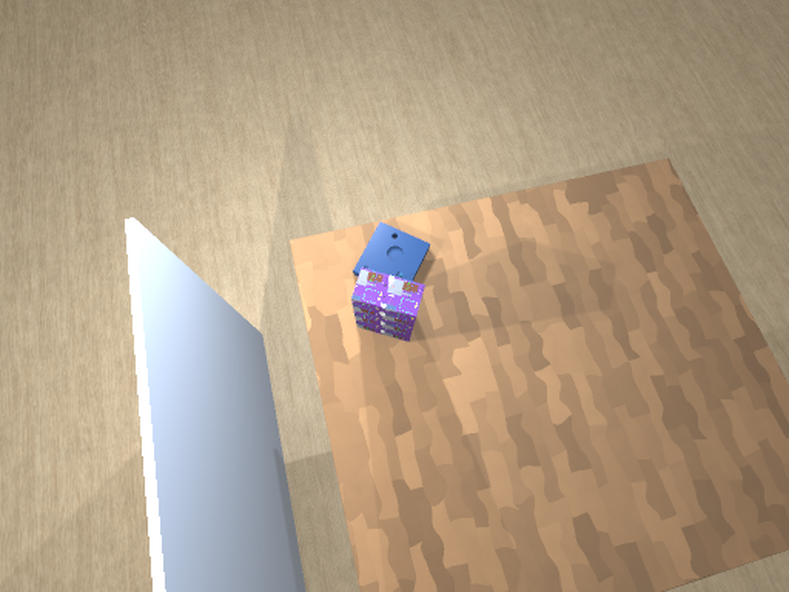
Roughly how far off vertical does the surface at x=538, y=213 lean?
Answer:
approximately 90°
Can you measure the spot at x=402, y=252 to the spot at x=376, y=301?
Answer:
approximately 31cm
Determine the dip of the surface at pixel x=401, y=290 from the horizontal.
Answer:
approximately 0°
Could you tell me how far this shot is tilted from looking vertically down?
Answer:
approximately 19°
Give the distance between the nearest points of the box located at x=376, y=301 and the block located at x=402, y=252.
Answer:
approximately 4cm
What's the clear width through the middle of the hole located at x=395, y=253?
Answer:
approximately 5cm
